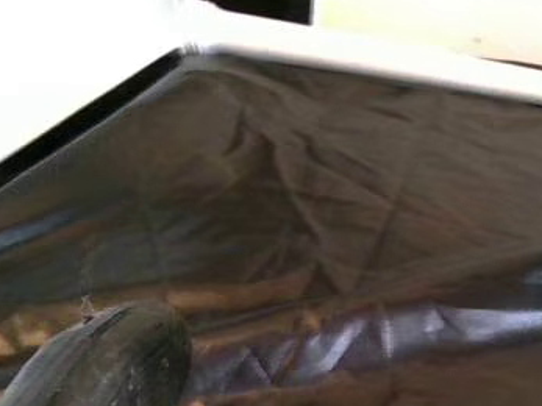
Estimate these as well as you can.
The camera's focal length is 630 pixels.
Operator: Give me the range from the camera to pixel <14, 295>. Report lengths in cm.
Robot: 25.1 cm.
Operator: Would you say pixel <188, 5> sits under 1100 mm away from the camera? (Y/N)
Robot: Y.
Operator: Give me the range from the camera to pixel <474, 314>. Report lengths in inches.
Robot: 10.1 in.
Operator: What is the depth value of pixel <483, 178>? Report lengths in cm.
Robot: 38.5 cm.
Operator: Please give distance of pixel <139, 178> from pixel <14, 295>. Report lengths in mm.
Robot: 113 mm.
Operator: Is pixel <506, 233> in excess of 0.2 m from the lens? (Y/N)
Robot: Y.
